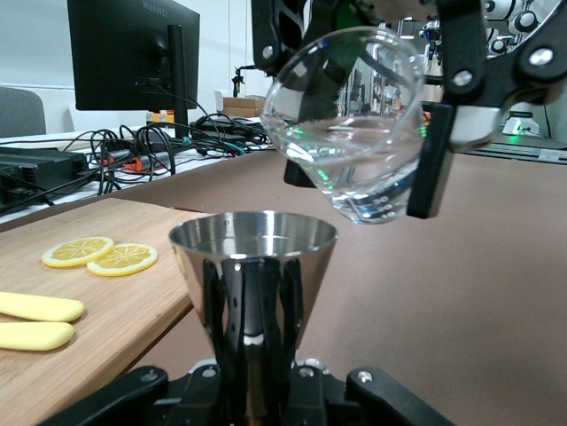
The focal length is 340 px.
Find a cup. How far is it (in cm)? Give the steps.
Pixel: (341, 114)
Edges: (325, 194), (368, 27)
Span in the image = sqrt((368 - 325)**2 + (194 - 27)**2) = 172 px
Real span ~ 8.8 cm
Distance = focal length * real span / span in the image = 340 * 8.8 / 172 = 17.4 cm
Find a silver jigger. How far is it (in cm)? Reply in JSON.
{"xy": [252, 266], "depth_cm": 7.8}
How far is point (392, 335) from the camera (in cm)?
26.1
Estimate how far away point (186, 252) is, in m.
0.082
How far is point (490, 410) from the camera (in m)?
0.201
